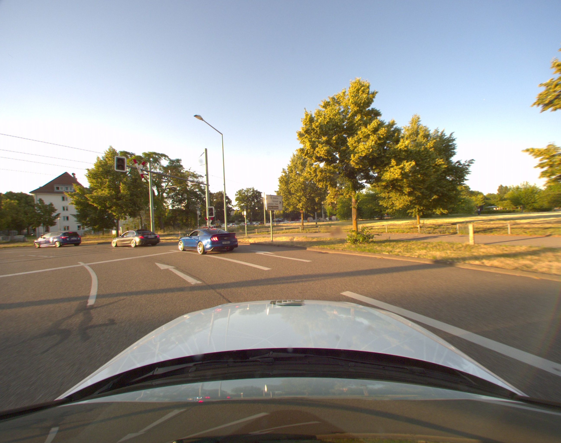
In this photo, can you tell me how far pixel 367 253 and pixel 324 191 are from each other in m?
16.0

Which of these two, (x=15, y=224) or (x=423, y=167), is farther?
(x=15, y=224)

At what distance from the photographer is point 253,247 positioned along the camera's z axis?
1313 cm

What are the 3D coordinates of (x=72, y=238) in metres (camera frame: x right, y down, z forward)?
(-21.68, 1.88, 21.50)

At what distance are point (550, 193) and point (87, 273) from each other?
340 ft

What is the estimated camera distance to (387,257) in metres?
8.04

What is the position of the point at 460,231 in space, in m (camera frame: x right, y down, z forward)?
(11.14, 0.68, 13.28)

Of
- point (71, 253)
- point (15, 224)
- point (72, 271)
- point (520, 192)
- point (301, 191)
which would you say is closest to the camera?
point (72, 271)

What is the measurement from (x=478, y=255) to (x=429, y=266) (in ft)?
8.08

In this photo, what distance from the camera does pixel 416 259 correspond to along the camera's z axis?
7.32 metres

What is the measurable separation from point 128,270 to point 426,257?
10300mm

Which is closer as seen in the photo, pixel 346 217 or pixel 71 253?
pixel 71 253

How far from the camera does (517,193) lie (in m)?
55.7

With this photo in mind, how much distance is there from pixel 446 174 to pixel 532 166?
383 inches

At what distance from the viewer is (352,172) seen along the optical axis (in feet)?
40.1

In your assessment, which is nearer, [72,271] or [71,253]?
[72,271]

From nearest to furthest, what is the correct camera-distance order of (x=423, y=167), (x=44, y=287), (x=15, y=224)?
1. (x=44, y=287)
2. (x=423, y=167)
3. (x=15, y=224)

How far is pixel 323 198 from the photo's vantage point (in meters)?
24.5

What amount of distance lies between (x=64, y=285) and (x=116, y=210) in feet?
80.6

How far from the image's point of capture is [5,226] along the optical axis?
6486cm

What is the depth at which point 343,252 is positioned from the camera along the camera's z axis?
9.78 metres

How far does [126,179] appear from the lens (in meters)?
24.8

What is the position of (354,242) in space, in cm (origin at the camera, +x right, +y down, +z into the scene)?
(396, 122, 1182)
